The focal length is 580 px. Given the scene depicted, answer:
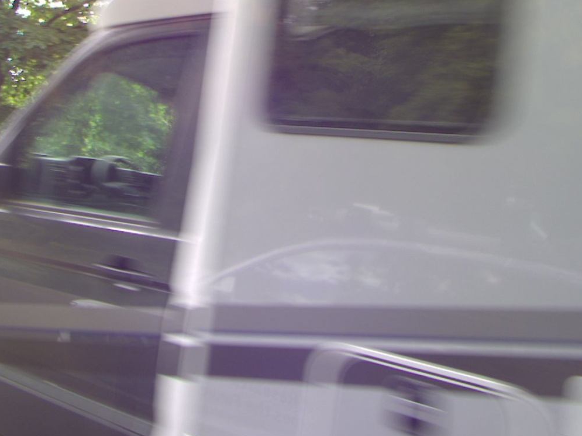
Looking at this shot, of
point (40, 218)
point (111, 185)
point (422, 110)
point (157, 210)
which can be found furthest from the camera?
point (111, 185)

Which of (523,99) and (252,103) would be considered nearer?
(523,99)

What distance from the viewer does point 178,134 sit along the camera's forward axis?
80.4 inches

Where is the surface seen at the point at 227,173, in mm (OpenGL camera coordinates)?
(-202, 136, -1797)

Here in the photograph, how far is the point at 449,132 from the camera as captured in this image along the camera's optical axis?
141cm

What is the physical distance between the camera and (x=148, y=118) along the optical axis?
2087 mm

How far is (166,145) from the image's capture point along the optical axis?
200 centimetres

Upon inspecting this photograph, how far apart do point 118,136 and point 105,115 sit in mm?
98

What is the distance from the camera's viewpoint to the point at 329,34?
68.0 inches

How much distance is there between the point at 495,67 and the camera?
4.74ft

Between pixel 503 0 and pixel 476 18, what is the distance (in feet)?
0.32

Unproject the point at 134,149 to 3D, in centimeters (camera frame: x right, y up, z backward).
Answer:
(-59, 25, -212)

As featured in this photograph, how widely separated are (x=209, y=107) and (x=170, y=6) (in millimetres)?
454

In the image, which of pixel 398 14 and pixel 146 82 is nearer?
pixel 398 14

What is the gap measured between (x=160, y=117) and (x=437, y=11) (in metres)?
1.07

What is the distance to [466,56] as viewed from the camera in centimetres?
171

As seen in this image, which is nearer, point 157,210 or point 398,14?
point 398,14

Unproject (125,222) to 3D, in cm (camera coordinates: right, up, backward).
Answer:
(-62, -2, -212)

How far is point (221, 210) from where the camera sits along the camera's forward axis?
1.77m

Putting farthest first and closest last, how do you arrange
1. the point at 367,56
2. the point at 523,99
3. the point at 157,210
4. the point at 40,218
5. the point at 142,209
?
1. the point at 40,218
2. the point at 142,209
3. the point at 157,210
4. the point at 367,56
5. the point at 523,99

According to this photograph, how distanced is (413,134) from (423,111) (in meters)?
0.07

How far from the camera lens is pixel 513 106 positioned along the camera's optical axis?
148cm

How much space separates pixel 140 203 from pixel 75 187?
550 millimetres
